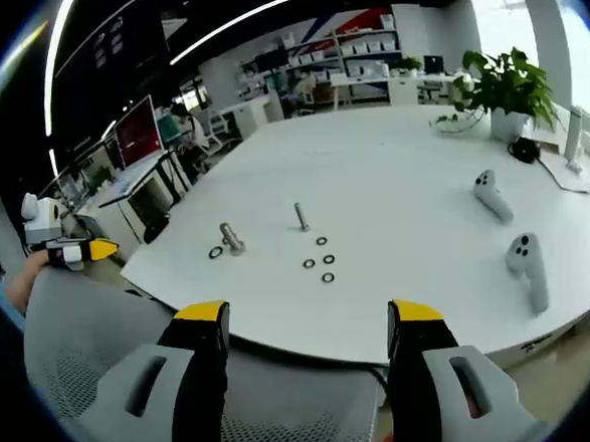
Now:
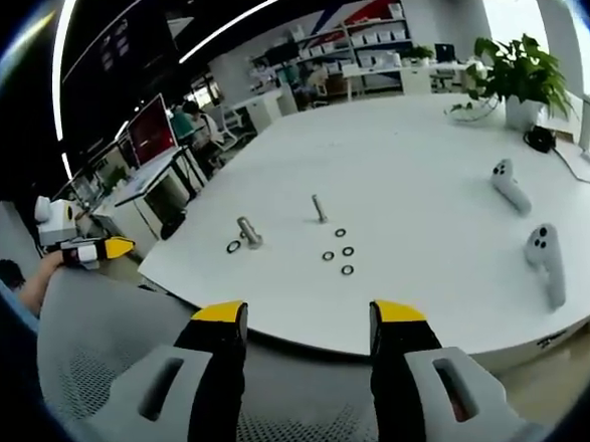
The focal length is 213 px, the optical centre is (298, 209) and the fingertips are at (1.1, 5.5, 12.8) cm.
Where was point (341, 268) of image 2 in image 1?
[322, 275]
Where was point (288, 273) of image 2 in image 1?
[270, 280]
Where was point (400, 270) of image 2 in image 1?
[381, 278]
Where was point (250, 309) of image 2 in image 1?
[233, 315]
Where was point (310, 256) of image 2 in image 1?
[291, 264]
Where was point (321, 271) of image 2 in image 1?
[301, 279]
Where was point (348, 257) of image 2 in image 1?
[328, 265]
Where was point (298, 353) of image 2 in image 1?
[280, 358]
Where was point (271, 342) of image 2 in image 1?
[254, 347]
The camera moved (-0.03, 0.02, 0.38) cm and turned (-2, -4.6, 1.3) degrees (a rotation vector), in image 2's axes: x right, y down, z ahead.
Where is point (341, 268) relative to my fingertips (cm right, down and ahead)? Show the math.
Same point in image 1: (322, 275)
Lens distortion: small
Without the rotation = (322, 275) rotated by (2, 4.6, -1.3) degrees = (341, 267)
Shift in y = 267 - 268 = -1 px, too small to triangulate
Estimated depth ≈ 31.0 cm
Right of the camera ≈ 6.5 cm
Down from the camera ≈ 8.9 cm
Offset = (right, down, depth) - fingertips = (6.5, 8.9, 31.0) - (1.1, 5.5, 12.8) = (5.4, 3.4, 18.2) cm
Would closing now pinch that exact spot? no
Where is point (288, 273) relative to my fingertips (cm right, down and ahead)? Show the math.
Same point in image 1: (270, 280)
Lens distortion: small
Without the rotation = (270, 280) rotated by (2, 4.6, -1.3) degrees = (289, 272)
Shift in x = 289 - 288 = 1 px, too small to triangulate
Estimated depth ≈ 33.6 cm
Right of the camera ≈ -1.6 cm
Down from the camera ≈ 10.4 cm
Offset = (right, down, depth) - fingertips = (-1.6, 10.4, 33.6) - (1.1, 5.5, 12.8) = (-2.7, 4.9, 20.8) cm
Would closing now pinch that exact spot? no
